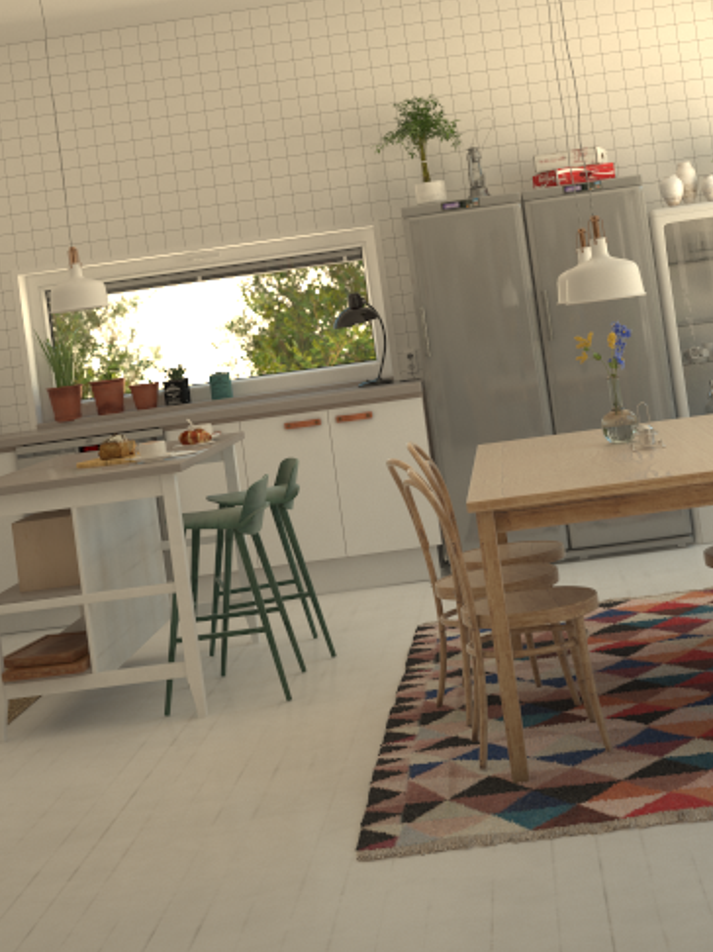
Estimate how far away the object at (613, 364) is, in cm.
557.4
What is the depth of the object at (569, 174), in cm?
841.4
